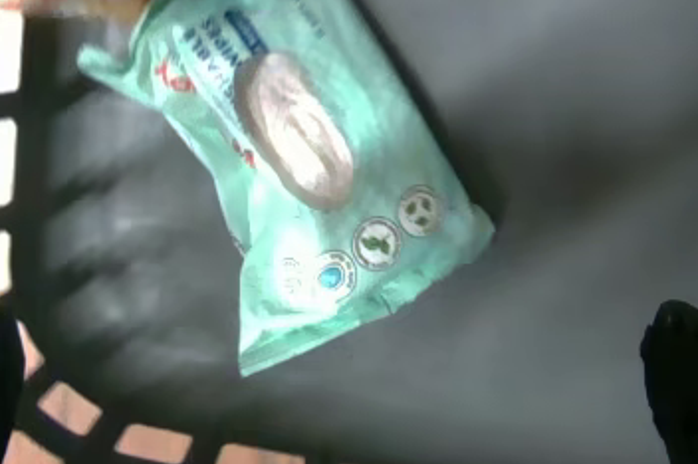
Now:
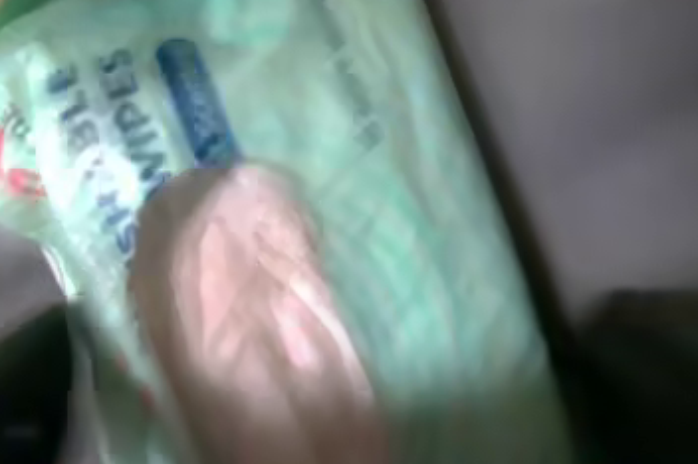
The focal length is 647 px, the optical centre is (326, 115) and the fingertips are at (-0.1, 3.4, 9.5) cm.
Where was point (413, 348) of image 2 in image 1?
[356, 119]
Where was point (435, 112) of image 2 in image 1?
[348, 19]
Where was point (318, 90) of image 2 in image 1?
[293, 18]
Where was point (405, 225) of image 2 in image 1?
[342, 68]
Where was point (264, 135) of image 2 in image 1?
[275, 40]
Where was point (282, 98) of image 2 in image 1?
[279, 23]
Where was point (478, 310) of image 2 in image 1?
[382, 99]
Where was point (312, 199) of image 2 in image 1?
[300, 63]
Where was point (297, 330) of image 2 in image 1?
[304, 119]
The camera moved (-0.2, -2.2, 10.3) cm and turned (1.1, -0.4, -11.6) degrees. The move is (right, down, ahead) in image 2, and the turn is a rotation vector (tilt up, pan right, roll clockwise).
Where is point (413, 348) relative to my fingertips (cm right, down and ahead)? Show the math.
Same point in image 1: (356, 119)
Lens distortion: small
Without the rotation = (356, 119) rotated by (-1.1, 0.4, 11.6) degrees = (358, 138)
Shift in y = 138 - 348 = -210 px
Pixels from centre = 138 - 115 = 23 px
Depth = (focal length * move down - pixels from centre * move ahead) / shift = (647 * (-2.2) - 23 * 10.3) / (-210) = (-1423.4 - 236.9) / (-210) = -1660.3 / (-210) = 7.9 cm
Right of the camera = (x - centre x) * depth / focal length = (413 - 326) * 7.9 / 647 = 1.1 cm
Down from the camera = (y - centre y) * depth / focal length = (348 - 115) * 7.9 / 647 = 2.8 cm
From the fingertips = (right, down, depth) - fingertips = (1.1, 2.8, 7.9) - (-0.1, 3.4, 9.5) = (1.2, -0.6, -1.6) cm
Would closing now pinch that exact spot? maybe
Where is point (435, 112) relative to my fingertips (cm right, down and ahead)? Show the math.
Same point in image 1: (348, 19)
Lens distortion: small
Without the rotation = (348, 19) rotated by (-1.1, 0.4, 11.6) degrees = (370, 38)
Shift in y = 38 - 112 = -74 px
Pixels from centre = 38 - 115 = -77 px
Depth = (focal length * move down - pixels from centre * move ahead) / shift = (647 * (-2.2) - (-77) * 10.3) / (-74) = (-1423.4 - (-793.1)) / (-74) = -630.3 / (-74) = 8.5 cm
Right of the camera = (x - centre x) * depth / focal length = (435 - 326) * 8.5 / 647 = 1.4 cm
Down from the camera = (y - centre y) * depth / focal length = (112 - 115) * 8.5 / 647 = 0.0 cm
From the fingertips = (right, down, depth) - fingertips = (1.4, 0.0, 8.5) - (-0.1, 3.4, 9.5) = (1.5, -3.4, -1.0) cm
Would closing now pinch that exact spot? no
